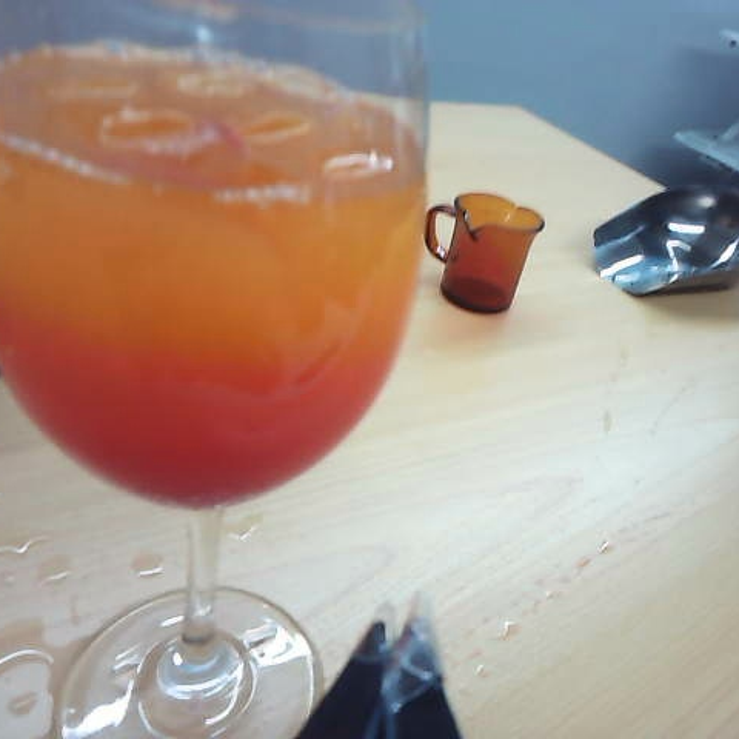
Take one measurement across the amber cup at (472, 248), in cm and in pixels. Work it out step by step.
Physical size ≈ 7.9 cm
Endpoints: (450, 302), (496, 194)
Size in the image = sqrt((496 - 450)^2 + (302 - 194)^2) = 117 px
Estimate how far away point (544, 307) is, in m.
0.481
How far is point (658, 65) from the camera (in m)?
2.708
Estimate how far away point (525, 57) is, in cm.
233.4
